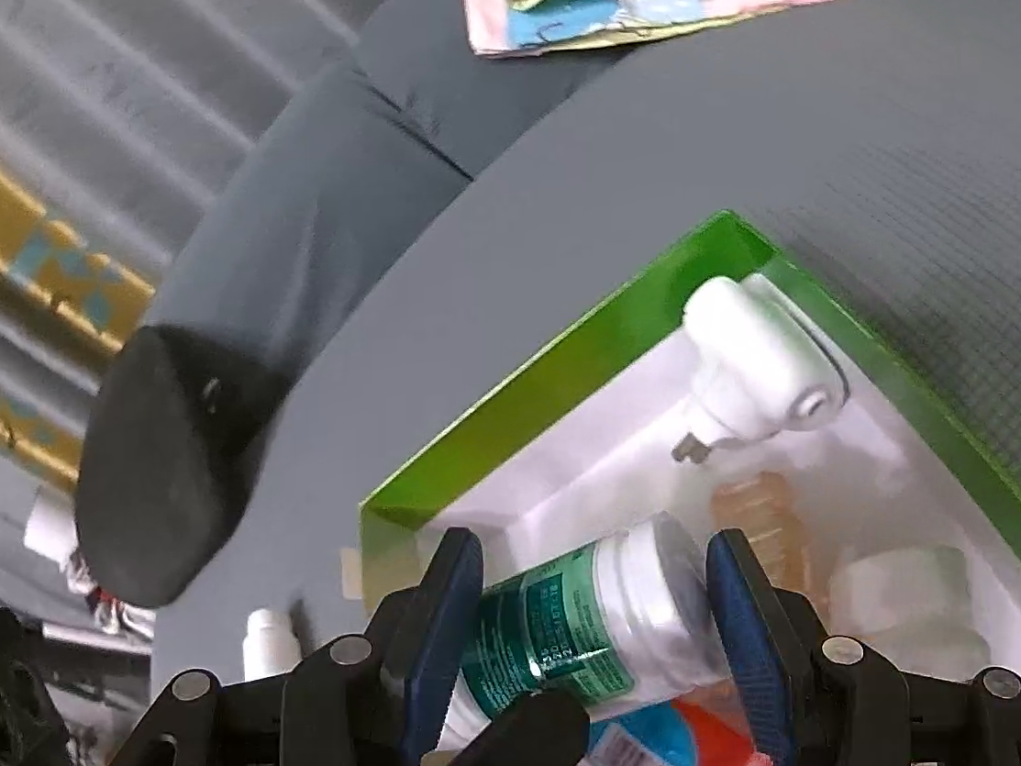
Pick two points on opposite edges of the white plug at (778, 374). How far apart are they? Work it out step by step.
True size: about 5.3 cm
Edge pixels: (699, 369), (845, 380)
Apparent size = sqrt((845 - 699)^2 + (380 - 369)^2) = 146 px
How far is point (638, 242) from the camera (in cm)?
34.0
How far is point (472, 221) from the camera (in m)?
0.493
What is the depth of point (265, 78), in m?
0.770
